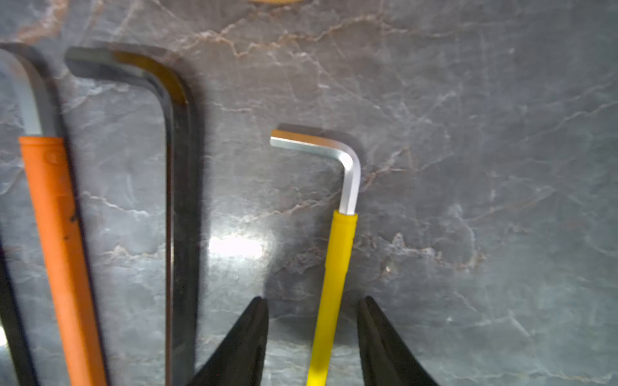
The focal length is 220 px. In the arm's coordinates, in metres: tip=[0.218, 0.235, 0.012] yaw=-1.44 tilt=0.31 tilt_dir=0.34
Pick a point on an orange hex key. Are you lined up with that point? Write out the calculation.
Orange hex key: pixel (80, 365)
Spot straight below the gripper: (310, 307)
Offset right in the picture ~ -0.107 m
Offset up in the picture ~ -0.027 m
Picture right, in the arm's axes = (cos(yaw), sin(yaw)) = (cos(-1.44), sin(-1.44)) = (0.130, -0.991)
Picture up, in the arm's axes = (-sin(yaw), cos(yaw)) = (0.991, 0.130)
Move = offset right * picture right + offset up * picture up = -0.107 * (0.130, -0.991) + (-0.027) * (0.991, 0.130) = (-0.041, 0.103) m
Goal = tip + move = (0.218, 0.235) + (-0.041, 0.103) = (0.177, 0.338) m
Distance to move = sqrt((-0.041)**2 + 0.103**2) = 0.111 m
Lined up (within 0.02 m)? 0.111 >= 0.02, so no
